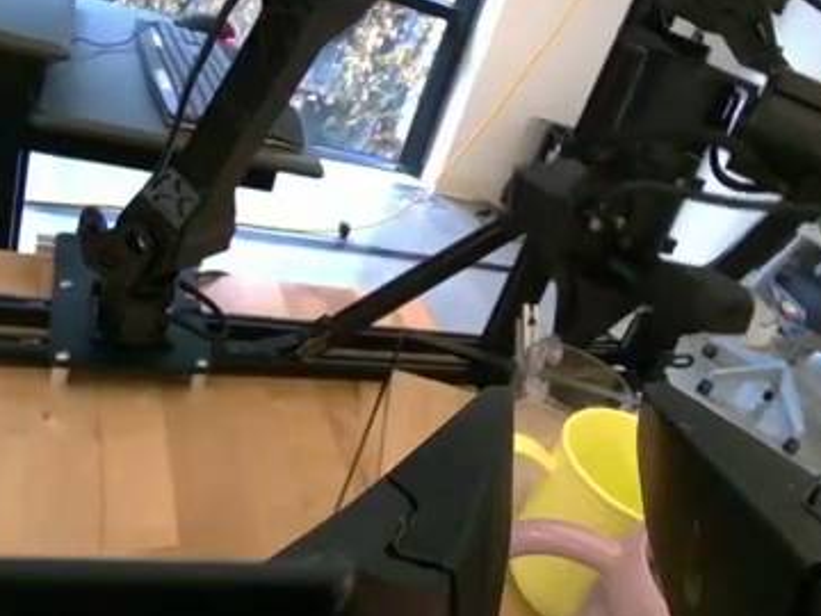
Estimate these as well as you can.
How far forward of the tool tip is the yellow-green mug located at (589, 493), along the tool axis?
roughly 18.3 centimetres
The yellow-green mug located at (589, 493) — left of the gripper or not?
no
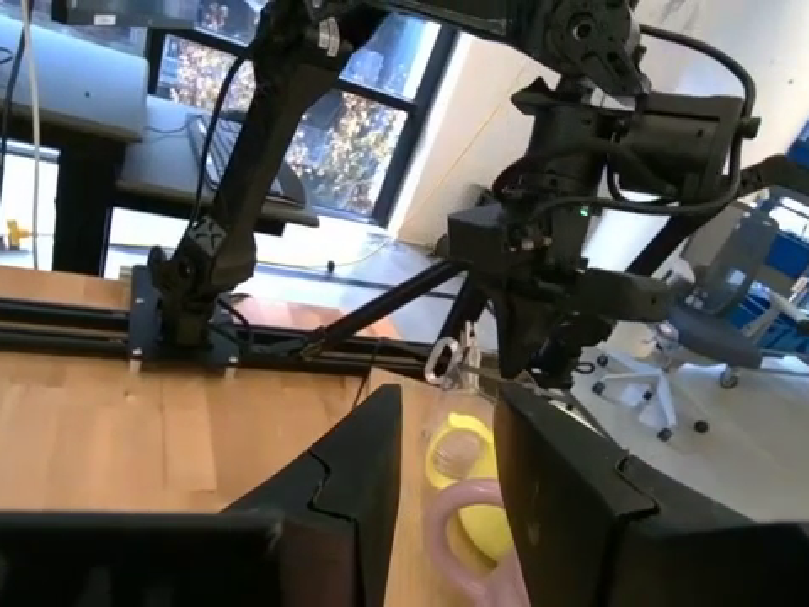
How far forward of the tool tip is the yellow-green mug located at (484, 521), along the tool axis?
roughly 17.9 centimetres
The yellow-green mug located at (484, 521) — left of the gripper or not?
no
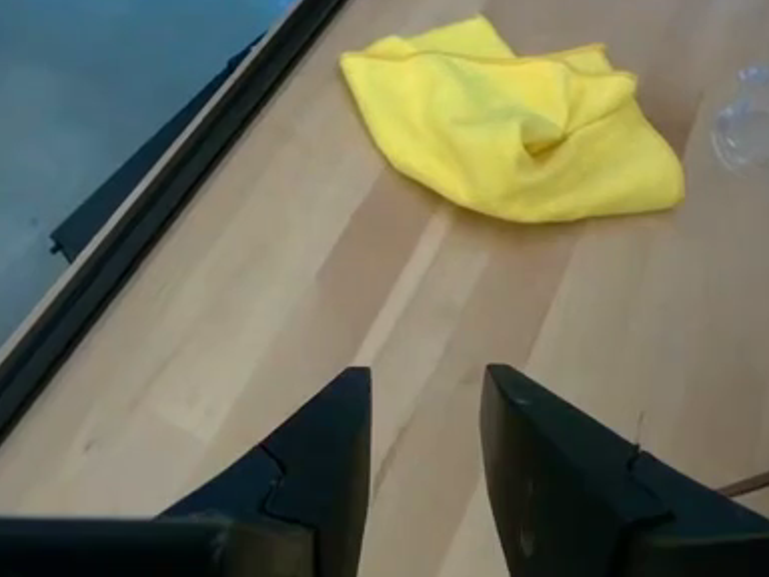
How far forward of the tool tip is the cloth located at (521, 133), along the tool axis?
roughly 31.8 centimetres
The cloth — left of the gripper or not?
no
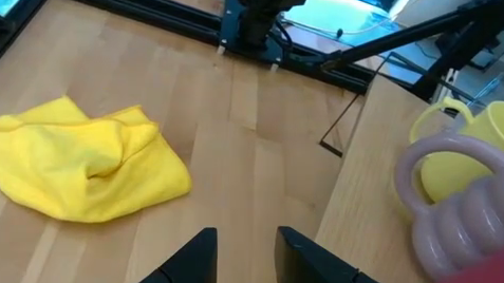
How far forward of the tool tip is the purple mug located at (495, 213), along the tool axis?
roughly 11.4 centimetres
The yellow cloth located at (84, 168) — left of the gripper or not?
yes
